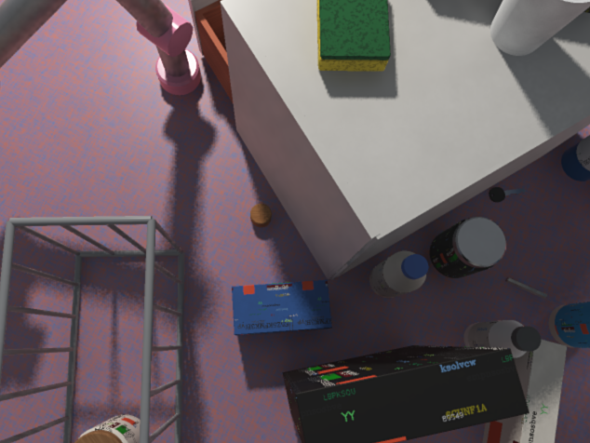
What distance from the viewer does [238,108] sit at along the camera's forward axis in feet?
2.242

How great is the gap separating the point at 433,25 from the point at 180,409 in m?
0.575

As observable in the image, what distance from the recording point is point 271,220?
0.755m

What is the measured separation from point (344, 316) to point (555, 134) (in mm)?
377

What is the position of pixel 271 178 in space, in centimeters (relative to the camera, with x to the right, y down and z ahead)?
(-3.6, -6.4, 73.1)

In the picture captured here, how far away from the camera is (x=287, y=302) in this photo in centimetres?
65.4

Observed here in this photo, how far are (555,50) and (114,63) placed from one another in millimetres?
640

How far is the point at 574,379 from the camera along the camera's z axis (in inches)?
28.61

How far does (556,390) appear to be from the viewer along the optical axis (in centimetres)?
62.3

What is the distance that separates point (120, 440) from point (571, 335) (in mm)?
615

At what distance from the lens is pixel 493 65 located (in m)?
0.493

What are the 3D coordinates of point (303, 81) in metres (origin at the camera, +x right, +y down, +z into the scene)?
(0.008, -0.135, 0.477)

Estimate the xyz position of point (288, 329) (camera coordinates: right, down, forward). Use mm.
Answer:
(-10, 144, 646)

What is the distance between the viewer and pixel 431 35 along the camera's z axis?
497 millimetres

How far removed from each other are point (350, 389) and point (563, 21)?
0.367m

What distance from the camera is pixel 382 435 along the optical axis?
415 mm

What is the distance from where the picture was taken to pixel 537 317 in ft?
2.445
